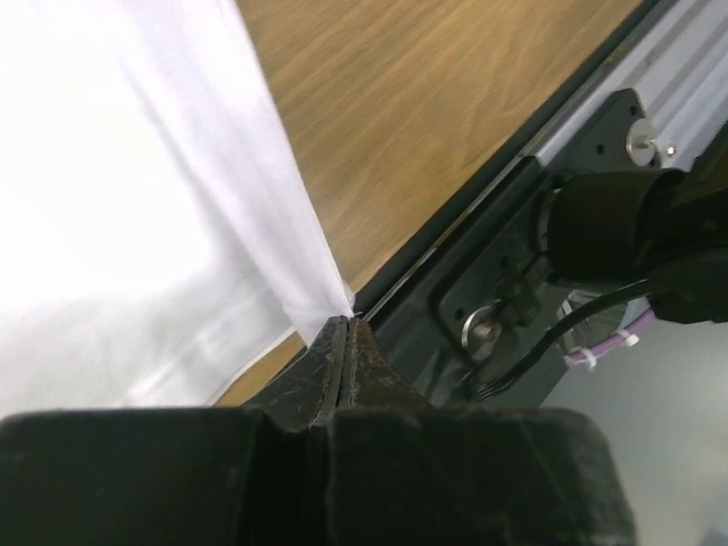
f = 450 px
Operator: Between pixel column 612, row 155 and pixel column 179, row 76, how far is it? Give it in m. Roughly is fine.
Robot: 0.25m
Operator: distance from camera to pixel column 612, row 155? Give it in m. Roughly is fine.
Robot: 0.28m
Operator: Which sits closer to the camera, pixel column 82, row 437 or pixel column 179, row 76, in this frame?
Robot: pixel column 82, row 437
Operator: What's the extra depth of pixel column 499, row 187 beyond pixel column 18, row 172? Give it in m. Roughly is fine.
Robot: 0.11m
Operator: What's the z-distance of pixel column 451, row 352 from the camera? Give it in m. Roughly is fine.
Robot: 0.24m
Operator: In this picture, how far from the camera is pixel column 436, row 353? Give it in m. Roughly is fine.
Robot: 0.24m
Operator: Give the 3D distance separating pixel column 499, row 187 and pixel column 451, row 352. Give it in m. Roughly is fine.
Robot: 0.10m
